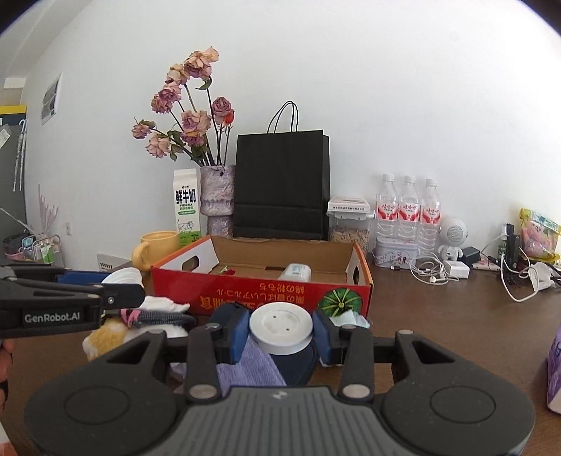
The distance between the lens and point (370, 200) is 70.7 centimeters.
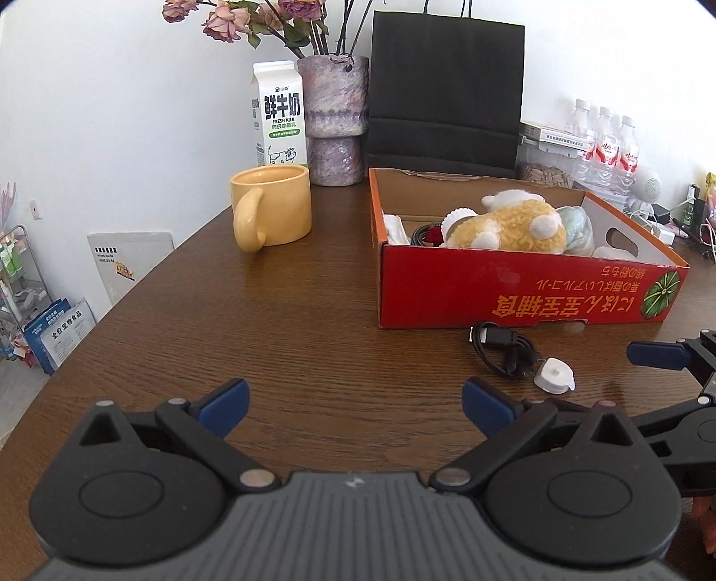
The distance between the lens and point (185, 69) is 56.9 centimeters.
